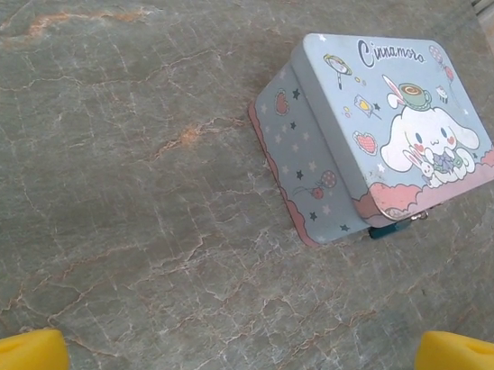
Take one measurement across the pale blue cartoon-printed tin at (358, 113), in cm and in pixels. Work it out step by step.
Actual size ≈ 12.8 cm
Edges: (319, 34), (410, 218)
Size in pixels = √((410 − 319)² + (218 − 34)²) = 205 px
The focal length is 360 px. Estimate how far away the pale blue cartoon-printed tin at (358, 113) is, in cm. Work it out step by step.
Depth = focal length × actual size / size in pixels = 360 × 12.8 / 205 = 22.5 cm
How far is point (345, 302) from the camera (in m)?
0.264
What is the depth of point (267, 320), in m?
0.229
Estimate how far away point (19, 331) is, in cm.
16.5
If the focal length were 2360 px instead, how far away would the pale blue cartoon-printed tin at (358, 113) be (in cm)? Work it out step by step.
Depth = focal length × actual size / size in pixels = 2360 × 12.8 / 205 = 147.4 cm
